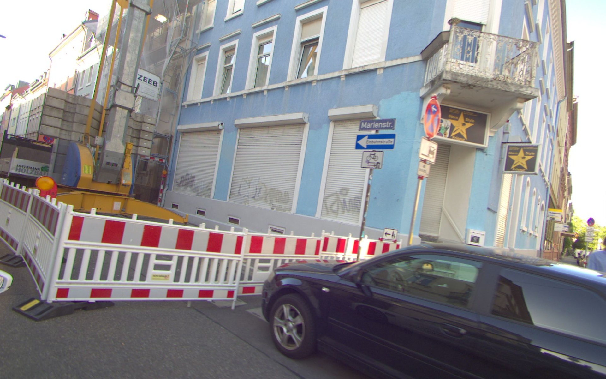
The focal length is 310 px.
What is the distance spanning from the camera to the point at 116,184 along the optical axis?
389 inches

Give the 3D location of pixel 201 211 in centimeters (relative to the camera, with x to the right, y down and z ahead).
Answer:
(-416, 52, 1255)

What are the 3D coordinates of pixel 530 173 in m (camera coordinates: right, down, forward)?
(5.26, -0.55, 7.25)

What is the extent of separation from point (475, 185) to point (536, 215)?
11.6 meters

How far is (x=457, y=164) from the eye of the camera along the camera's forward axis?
7.94 metres

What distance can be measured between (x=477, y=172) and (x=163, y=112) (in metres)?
14.7

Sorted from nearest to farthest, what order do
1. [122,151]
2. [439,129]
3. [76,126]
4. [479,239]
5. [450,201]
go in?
[439,129], [479,239], [450,201], [122,151], [76,126]

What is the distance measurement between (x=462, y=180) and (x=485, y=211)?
0.91m

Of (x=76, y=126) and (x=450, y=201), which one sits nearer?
(x=450, y=201)

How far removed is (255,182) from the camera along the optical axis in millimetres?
10394

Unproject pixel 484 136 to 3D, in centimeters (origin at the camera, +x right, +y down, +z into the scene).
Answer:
(404, -132, 699)

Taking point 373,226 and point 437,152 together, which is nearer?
point 437,152

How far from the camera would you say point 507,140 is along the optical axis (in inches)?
315

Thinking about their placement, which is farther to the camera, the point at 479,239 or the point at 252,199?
the point at 252,199

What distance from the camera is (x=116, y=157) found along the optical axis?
30.5 feet

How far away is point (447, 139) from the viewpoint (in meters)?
6.95

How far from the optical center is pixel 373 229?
7.38 metres

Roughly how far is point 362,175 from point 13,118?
2807 inches

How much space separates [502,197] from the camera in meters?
8.17

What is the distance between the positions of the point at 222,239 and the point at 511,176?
346 inches

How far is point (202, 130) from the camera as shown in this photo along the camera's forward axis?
42.8 ft

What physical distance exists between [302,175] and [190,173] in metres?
6.28

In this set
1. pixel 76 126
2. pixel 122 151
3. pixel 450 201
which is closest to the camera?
pixel 450 201
